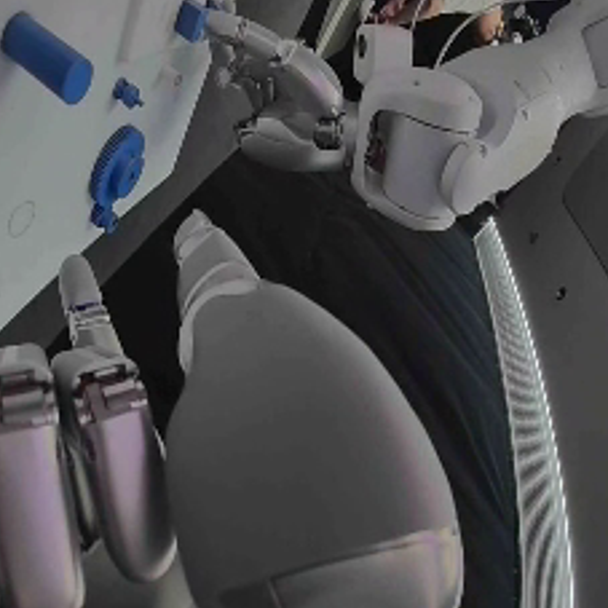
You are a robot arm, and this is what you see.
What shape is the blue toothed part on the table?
Round, like a gear
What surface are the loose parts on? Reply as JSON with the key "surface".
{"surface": "white tabletop"}
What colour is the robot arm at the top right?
White or light grey
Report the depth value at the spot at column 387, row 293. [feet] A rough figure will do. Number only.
5
